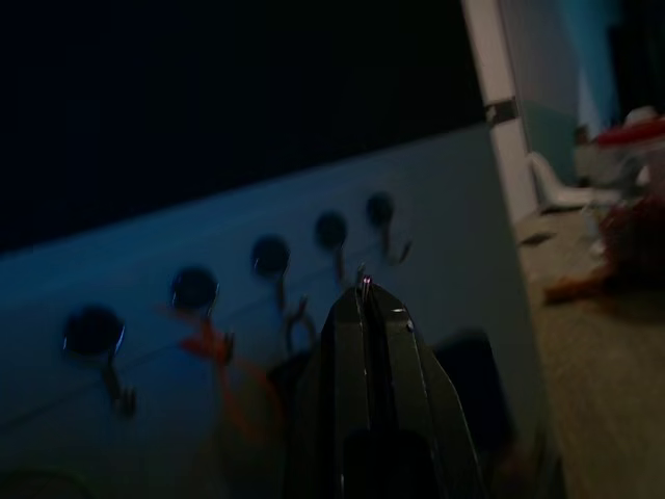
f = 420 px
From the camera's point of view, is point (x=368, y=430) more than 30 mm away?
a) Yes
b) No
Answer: a
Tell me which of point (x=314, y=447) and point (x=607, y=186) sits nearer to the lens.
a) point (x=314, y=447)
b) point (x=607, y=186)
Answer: a
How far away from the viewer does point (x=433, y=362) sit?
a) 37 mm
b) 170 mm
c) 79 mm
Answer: c
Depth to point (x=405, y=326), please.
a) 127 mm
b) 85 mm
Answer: b
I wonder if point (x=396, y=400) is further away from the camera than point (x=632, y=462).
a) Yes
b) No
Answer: b
